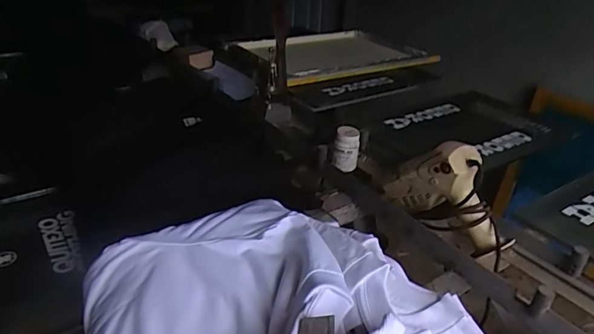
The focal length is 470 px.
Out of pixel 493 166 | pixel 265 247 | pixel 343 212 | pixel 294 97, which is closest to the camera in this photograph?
pixel 265 247

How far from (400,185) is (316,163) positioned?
273 millimetres

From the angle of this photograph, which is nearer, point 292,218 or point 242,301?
point 242,301

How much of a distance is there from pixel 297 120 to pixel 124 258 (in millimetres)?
1042

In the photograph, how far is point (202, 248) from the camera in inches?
25.02

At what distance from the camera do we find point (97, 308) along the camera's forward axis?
1.927 feet

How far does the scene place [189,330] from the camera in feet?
1.801

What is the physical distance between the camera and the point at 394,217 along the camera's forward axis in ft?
3.342

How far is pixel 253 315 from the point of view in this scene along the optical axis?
0.556m

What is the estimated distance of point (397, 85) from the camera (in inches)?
78.83

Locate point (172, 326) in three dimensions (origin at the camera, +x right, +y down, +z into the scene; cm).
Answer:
(-14.5, 18.6, 55.1)

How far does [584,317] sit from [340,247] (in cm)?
49.5

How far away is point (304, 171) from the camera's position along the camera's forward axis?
1217mm

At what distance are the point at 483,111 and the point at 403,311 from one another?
4.410 feet

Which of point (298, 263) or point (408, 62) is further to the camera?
point (408, 62)

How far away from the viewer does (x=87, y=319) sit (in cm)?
58.8

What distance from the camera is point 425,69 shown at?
2.076 metres

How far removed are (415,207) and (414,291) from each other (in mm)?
458

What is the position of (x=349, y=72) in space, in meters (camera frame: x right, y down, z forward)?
(0.231, -0.411, 2.060)

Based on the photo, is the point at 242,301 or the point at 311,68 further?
the point at 311,68

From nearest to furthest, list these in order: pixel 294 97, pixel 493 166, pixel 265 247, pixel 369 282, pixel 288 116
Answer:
pixel 369 282 < pixel 265 247 < pixel 493 166 < pixel 288 116 < pixel 294 97

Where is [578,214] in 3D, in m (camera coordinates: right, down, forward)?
(0.644, 0.109, 1.079)

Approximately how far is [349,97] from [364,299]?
4.678 feet
